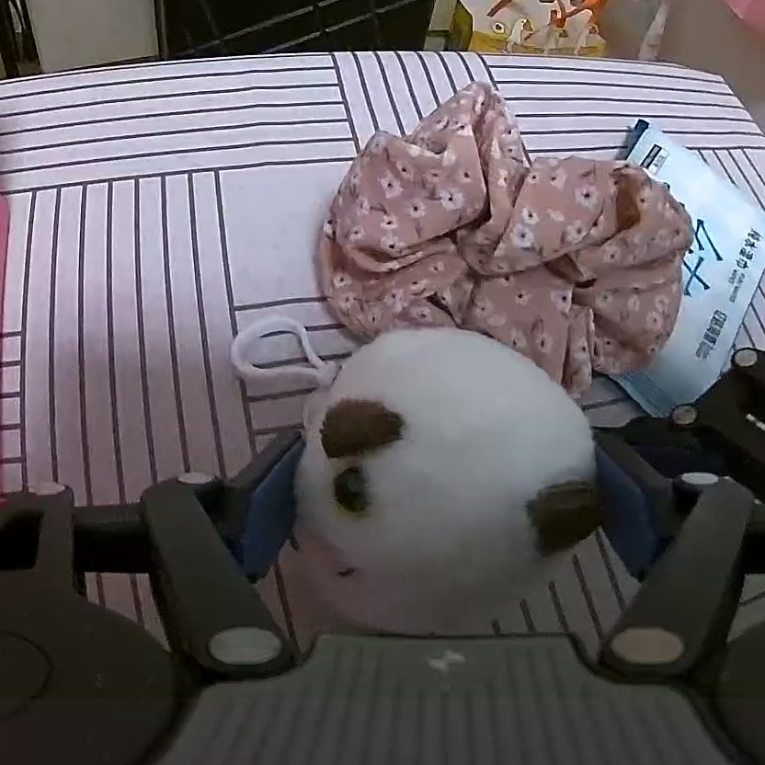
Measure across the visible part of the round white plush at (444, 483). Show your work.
Actual size ≈ 4.5 cm
Edge pixels: (301, 457), (531, 500)
Size in the image = √((531 - 301)² + (500 - 457)²) = 234 px
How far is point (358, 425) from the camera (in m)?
0.126
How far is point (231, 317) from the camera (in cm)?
20.7
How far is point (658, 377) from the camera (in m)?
0.217
